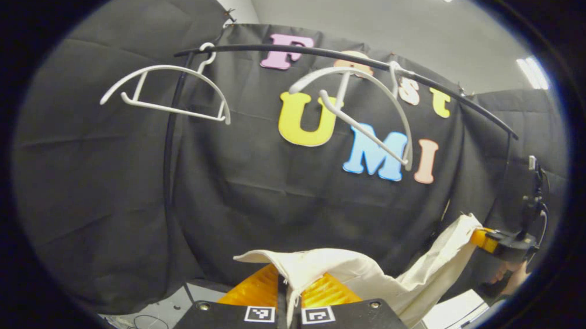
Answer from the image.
The black rail at column 323, row 54 appears at a camera distance of 0.314 m.
The photo places the spot at column 429, row 132 at a depth of 0.990 m.
The segment joining the spot at column 214, row 255 and the black rail at column 323, row 54 has a length of 1.274 m.
The vector from the spot at column 429, row 132 to the spot at column 231, row 128 has a length of 1.258 m.
The actual distance between the spot at column 180, row 184 and the spot at column 274, row 129 is close to 0.663 m.
The spot at column 180, row 184 lies at roughly 0.946 m from the camera.
